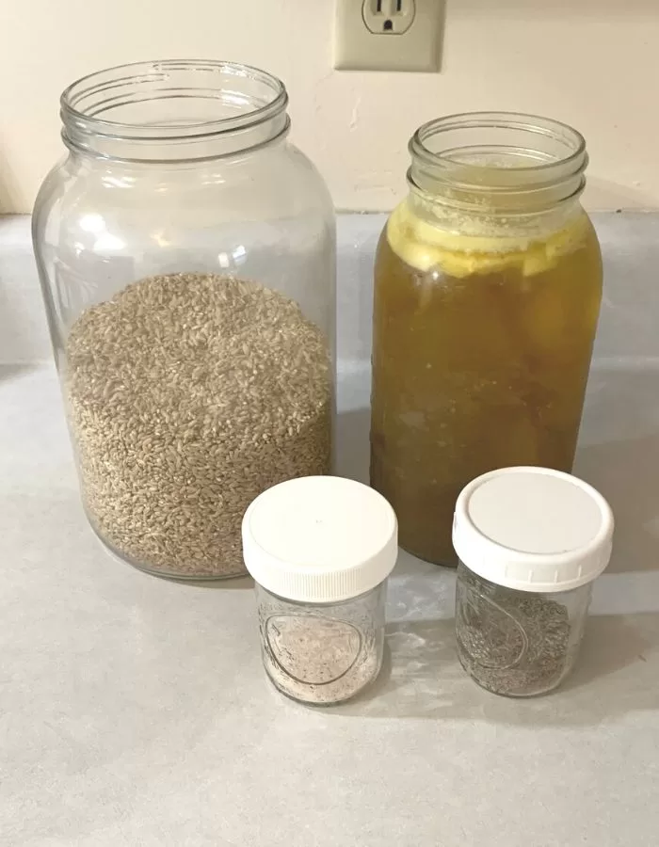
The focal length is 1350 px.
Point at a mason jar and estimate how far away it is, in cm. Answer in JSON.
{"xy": [187, 306], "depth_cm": 68.2}
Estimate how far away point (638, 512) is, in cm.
74.2
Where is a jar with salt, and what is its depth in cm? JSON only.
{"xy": [320, 583], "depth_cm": 59.6}
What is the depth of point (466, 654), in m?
0.651
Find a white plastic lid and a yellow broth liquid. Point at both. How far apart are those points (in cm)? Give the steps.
White plastic lid: at (532, 530), depth ≈ 61.1 cm
Yellow broth liquid: at (475, 373), depth ≈ 65.3 cm
Offset across the image ≈ 7.6 cm
Depth offset = 65.3 - 61.1 = 4.2 cm
Distance = √(offset across the image² + depth offset²) = √(7.6² + 4.2²) = 8.7 cm
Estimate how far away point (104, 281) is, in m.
0.690
